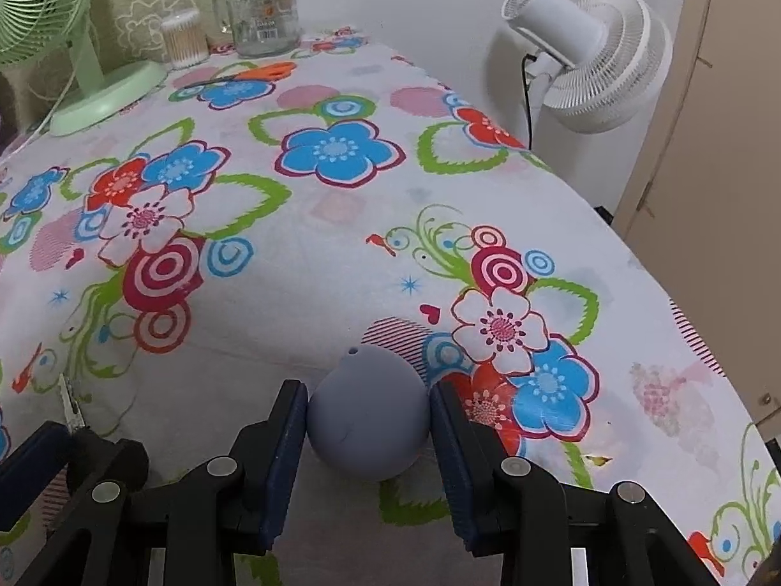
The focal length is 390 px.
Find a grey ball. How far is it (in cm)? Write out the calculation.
Pixel: (368, 418)
Edge pixels: (328, 466), (413, 369)
Span in pixels = sqrt((413 - 328)^2 + (466 - 369)^2) = 129 px
Physical span: about 4.0 cm
Depth = focal length * physical span / span in pixels = 390 * 4.0 / 129 = 12.1 cm
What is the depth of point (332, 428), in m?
0.110
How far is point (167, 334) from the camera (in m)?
0.158
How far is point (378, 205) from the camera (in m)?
0.204
